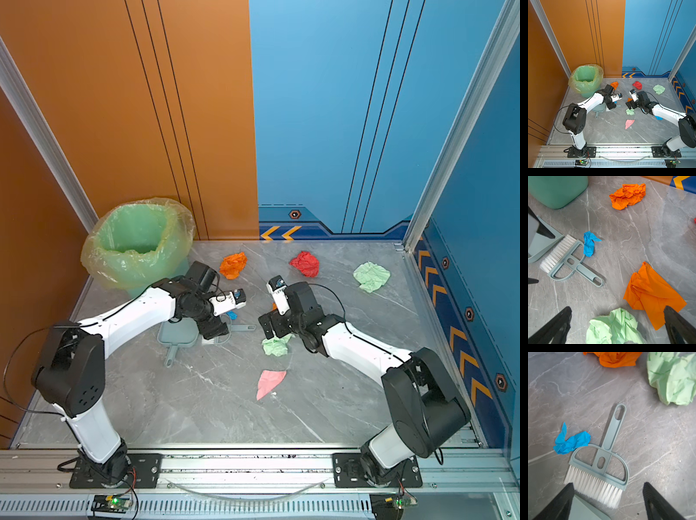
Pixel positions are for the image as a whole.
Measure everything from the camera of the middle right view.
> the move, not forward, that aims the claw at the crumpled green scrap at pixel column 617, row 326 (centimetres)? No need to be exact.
right: 0, down: 9
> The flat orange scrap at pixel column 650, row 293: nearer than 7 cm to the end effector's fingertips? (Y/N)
N
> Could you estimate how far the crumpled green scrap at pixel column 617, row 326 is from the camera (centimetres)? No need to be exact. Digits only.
17
